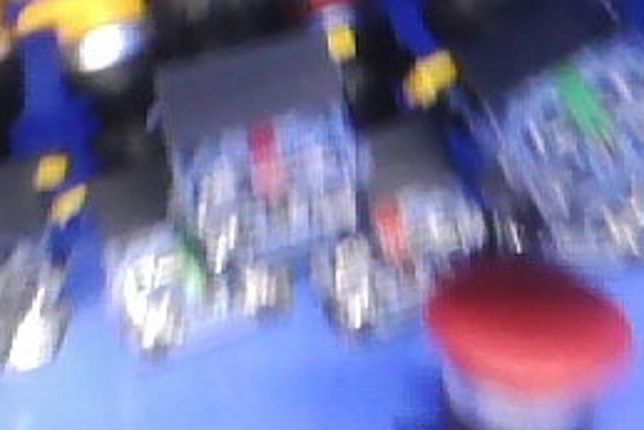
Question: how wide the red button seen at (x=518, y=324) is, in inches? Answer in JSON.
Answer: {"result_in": 1.4}

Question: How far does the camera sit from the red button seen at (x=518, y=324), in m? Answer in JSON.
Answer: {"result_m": 0.220}

